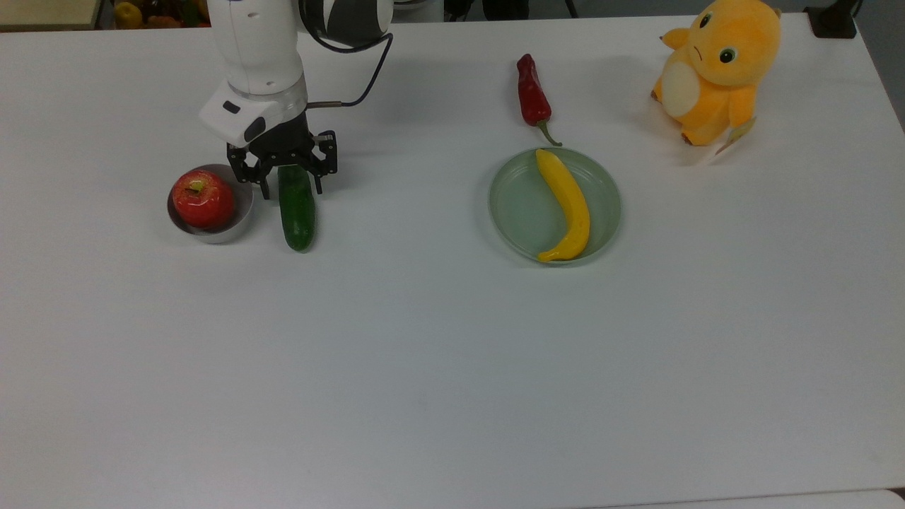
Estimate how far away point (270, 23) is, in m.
0.645
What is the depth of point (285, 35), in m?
0.670
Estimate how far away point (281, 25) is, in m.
0.655
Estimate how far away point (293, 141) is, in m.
0.795
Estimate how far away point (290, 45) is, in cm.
68.4
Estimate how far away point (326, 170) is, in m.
0.881
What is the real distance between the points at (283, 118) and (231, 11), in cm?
14.7
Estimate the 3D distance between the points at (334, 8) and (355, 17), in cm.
2.5
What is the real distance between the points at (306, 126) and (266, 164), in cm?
8.2
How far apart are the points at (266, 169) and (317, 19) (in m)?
0.228
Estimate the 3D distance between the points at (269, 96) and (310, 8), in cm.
10.8
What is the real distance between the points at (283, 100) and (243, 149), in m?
0.134
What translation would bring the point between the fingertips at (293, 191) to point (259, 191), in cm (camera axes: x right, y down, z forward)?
-4.2, 0.3, -2.2
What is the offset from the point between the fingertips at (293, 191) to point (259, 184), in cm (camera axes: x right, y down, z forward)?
-3.7, -0.6, -3.7
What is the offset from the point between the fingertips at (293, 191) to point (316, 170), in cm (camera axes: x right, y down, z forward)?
4.4, -2.4, -4.4
